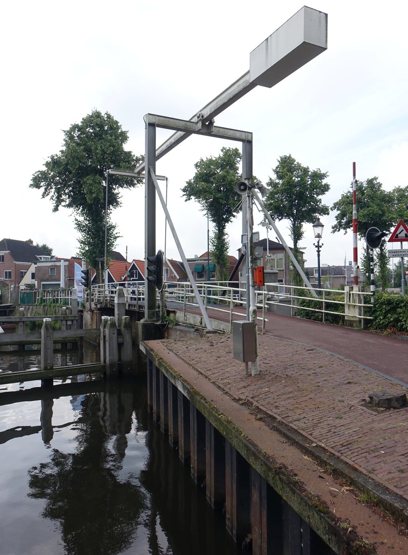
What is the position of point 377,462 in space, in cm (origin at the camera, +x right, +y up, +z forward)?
(149, -159, 350)

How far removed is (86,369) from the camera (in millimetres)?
12875

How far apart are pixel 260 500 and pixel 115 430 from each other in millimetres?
6135

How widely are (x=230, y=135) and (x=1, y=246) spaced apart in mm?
58550

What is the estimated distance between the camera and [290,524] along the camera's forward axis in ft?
11.7

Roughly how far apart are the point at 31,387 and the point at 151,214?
698cm

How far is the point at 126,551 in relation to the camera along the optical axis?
5062 millimetres

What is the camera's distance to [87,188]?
30.7m

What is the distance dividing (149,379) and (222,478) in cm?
494

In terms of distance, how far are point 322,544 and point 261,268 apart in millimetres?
3804

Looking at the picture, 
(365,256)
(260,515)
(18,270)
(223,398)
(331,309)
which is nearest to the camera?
(260,515)

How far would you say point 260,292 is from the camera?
34.2 feet

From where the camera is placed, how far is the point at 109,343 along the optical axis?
1359cm

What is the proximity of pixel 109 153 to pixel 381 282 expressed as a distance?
74.3 feet

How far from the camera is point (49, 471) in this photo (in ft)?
24.1

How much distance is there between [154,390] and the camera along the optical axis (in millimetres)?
9805

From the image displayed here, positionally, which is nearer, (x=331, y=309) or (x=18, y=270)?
(x=331, y=309)

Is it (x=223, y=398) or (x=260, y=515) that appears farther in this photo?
(x=223, y=398)

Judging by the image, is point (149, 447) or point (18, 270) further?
point (18, 270)

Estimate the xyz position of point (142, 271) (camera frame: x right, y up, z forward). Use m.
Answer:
(-7.13, 0.73, 47.53)

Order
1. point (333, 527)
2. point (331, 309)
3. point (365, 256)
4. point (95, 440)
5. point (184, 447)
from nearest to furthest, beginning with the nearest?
1. point (333, 527)
2. point (184, 447)
3. point (95, 440)
4. point (331, 309)
5. point (365, 256)

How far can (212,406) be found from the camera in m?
5.33

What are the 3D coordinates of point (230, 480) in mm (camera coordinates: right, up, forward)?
(323, -2465, 4965)
